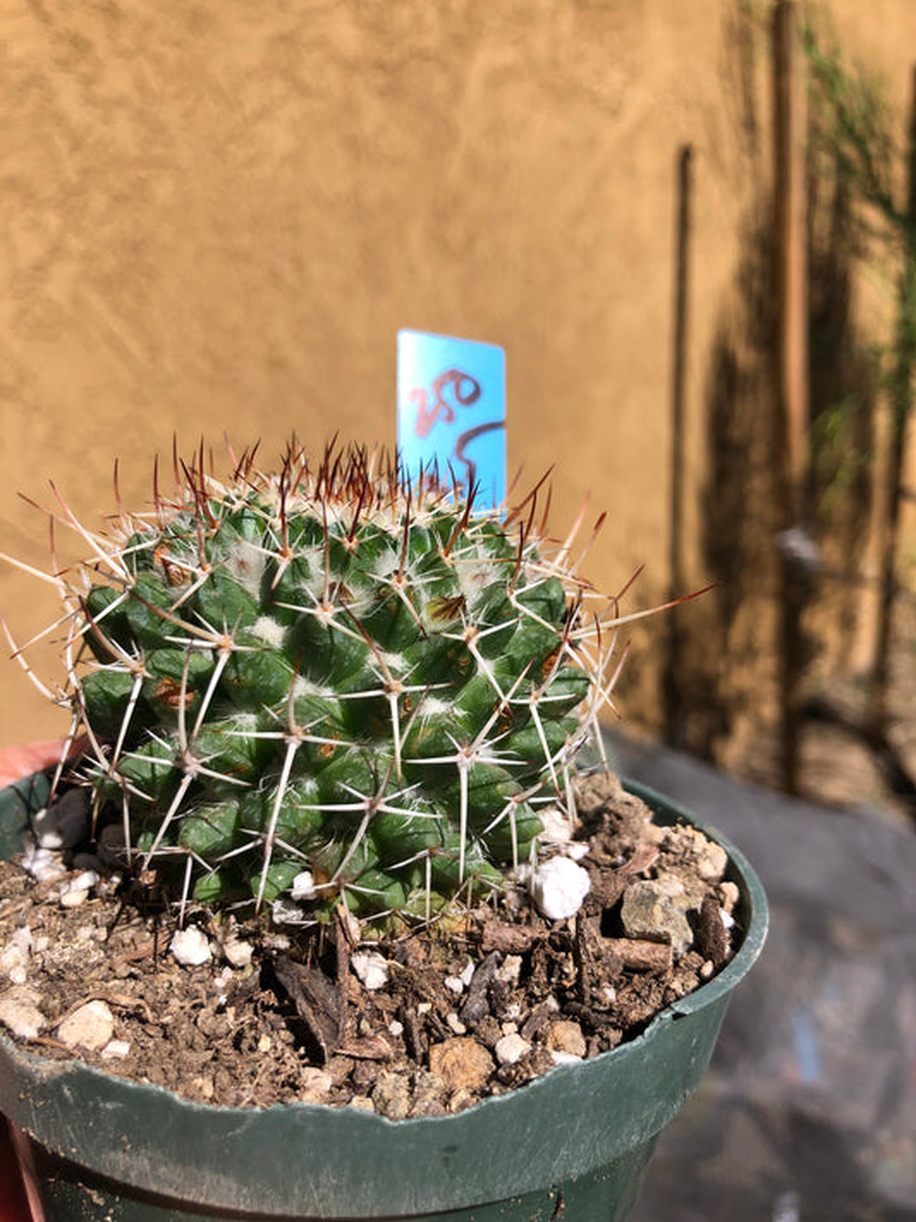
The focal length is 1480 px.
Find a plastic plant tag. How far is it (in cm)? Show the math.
Pixel: (452, 411)
Opposite edges: (428, 334), (482, 507)
Span in pixels = sqrt((482 - 428)^2 + (507 - 334)^2) = 181 px
Actual span: about 2.9 cm
Depth = focal length * actual span / span in pixels = 1480 * 2.9 / 181 = 23.7 cm
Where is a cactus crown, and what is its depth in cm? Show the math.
Pixel: (329, 683)
Opposite edges: (71, 657), (597, 708)
Span in pixels = sqrt((597 - 71)^2 + (708 - 657)^2) = 528 px
Actual span: about 6.7 cm
Depth = focal length * actual span / span in pixels = 1480 * 6.7 / 528 = 18.8 cm
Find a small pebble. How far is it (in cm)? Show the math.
Pixel: (655, 916)
Opposite edges: (626, 891), (690, 946)
Span in pixels = sqrt((690 - 626)^2 + (946 - 891)^2) = 84 px
Actual span: about 1.1 cm
Depth = focal length * actual span / span in pixels = 1480 * 1.1 / 84 = 19.4 cm
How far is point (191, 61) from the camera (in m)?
0.32
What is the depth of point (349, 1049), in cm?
18.2
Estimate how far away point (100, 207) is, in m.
0.30
